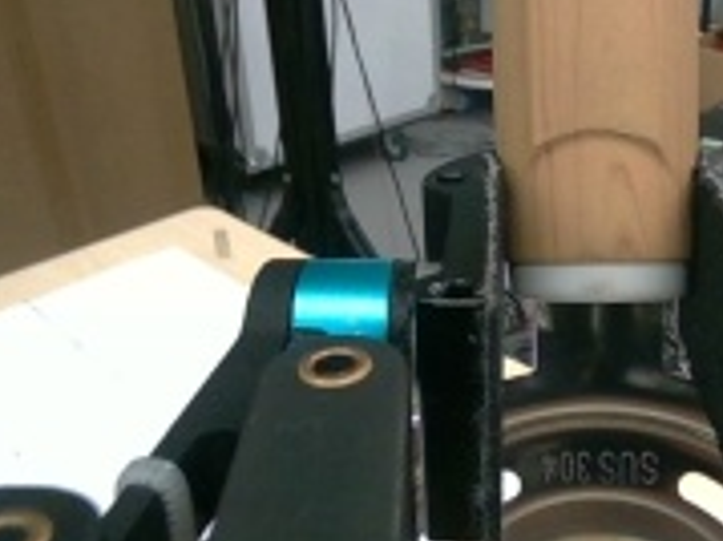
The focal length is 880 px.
When you look at this photo, can you tell me which of the two, the point at (66,248) or the point at (389,179), is positioned farther away from the camera that took it?
Answer:
The point at (389,179)
Where along the depth axis is the point at (38,450), counting from the camera? Say it as you would aloud.
Answer:
Sixty centimetres
Please compare the point at (458,135) and the point at (591,353) and say which is nearer to the camera.
Answer:
The point at (591,353)
depth from camera for the point at (46,119)
Say it as you would aloud.
Answer:
Two hundred centimetres
